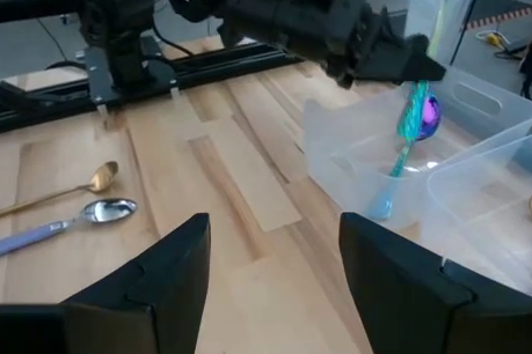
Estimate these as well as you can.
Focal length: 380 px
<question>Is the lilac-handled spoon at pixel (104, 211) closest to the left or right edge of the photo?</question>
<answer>left</answer>
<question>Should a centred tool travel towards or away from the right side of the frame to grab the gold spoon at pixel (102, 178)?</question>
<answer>away from</answer>
